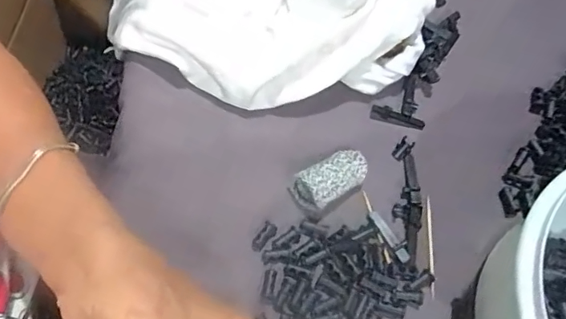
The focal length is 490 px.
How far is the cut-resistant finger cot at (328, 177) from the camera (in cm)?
29.3
